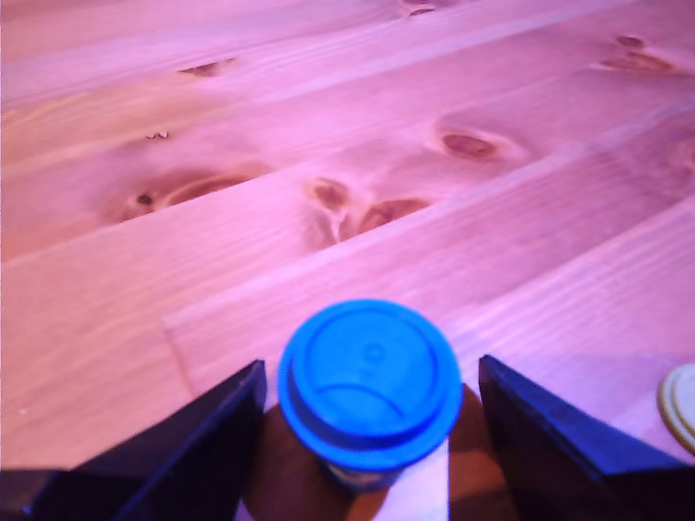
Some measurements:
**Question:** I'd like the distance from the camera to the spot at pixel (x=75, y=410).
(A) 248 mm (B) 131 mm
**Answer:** (B)

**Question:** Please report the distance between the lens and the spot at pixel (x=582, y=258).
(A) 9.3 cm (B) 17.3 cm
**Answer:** (B)

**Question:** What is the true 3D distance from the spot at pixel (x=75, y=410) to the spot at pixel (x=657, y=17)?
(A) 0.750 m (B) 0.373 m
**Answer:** (B)

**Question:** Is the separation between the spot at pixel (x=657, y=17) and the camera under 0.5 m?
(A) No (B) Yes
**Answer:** (B)

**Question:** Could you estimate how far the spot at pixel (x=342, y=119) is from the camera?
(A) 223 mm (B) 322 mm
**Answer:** (A)

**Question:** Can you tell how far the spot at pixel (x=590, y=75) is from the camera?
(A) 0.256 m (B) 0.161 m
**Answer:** (A)

